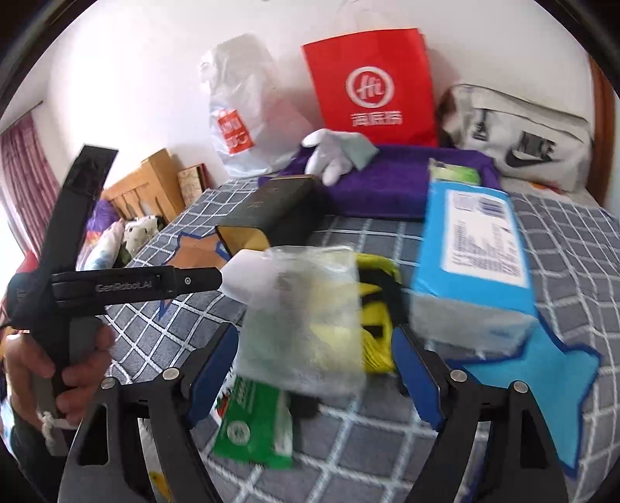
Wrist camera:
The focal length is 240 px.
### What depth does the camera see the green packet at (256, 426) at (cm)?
Roughly 12.8 cm.

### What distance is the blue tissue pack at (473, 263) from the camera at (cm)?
Roughly 13.4 cm.

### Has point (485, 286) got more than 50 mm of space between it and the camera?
Yes.

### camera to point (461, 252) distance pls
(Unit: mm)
Roughly 144 mm.

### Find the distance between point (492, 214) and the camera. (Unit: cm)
Roughly 16.2 cm.

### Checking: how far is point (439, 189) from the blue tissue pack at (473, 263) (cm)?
Roughly 10.7 cm.

